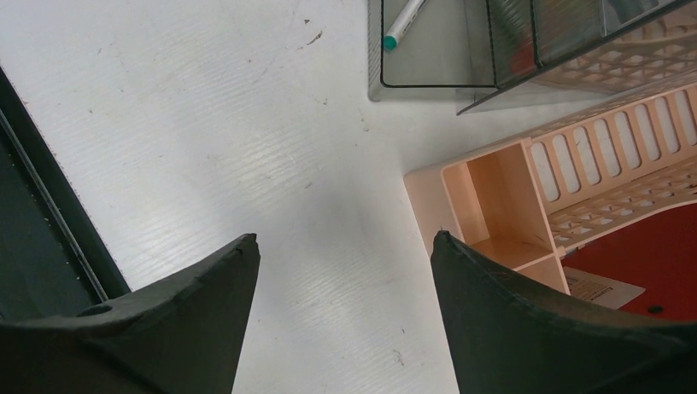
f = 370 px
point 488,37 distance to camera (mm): 338
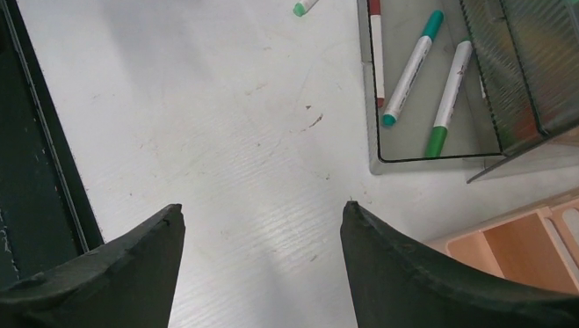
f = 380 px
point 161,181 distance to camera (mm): 359
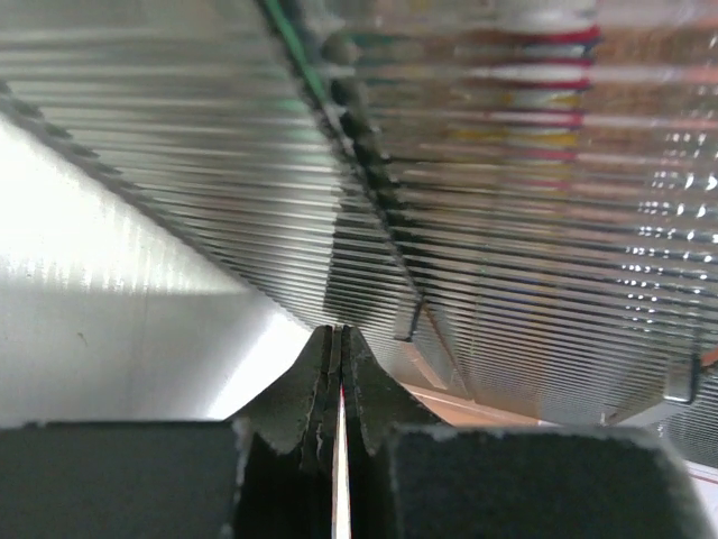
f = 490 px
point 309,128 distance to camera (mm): 59
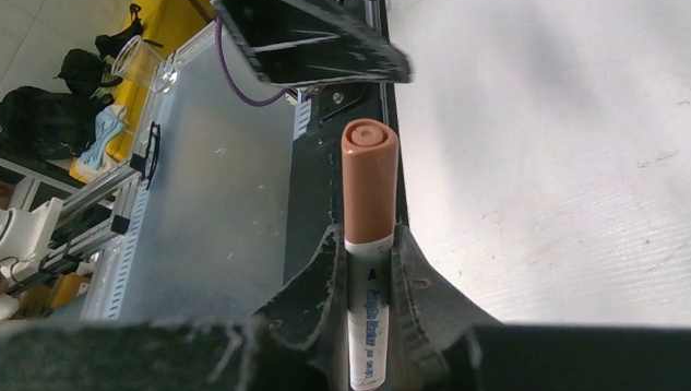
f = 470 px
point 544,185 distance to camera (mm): 350
